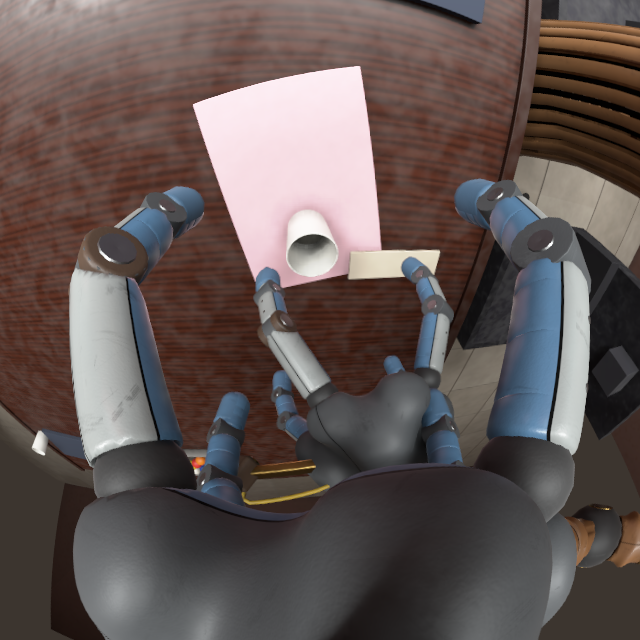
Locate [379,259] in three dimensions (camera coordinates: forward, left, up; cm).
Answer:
(54.8, -11.0, 11.1)

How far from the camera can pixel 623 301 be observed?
705 millimetres

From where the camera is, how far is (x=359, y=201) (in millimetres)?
471

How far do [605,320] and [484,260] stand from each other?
2.552 ft

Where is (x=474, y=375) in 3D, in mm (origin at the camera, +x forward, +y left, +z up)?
(2381, -1334, -479)

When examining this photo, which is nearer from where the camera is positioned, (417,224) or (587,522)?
(587,522)

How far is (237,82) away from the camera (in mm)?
320

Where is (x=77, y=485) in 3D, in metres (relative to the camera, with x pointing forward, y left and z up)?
(4.026, 4.753, -3.244)

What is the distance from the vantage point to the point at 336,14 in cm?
26.3

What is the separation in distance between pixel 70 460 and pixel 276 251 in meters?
1.690

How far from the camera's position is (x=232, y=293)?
0.573 meters

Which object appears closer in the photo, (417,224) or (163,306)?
(417,224)

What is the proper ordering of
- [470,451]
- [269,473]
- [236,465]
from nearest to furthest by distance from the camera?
[236,465] < [269,473] < [470,451]

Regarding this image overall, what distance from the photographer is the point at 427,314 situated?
0.786 feet

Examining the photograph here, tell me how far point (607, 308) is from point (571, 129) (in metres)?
0.737

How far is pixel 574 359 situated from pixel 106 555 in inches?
3.59

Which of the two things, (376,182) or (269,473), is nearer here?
(269,473)

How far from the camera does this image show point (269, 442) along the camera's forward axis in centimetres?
104.6

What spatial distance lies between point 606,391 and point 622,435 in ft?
7.500

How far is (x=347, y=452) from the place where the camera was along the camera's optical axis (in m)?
0.184

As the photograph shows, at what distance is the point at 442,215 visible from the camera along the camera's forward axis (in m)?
0.504

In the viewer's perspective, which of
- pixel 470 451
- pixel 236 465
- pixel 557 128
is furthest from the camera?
pixel 470 451

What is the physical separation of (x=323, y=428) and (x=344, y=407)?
0.019 m
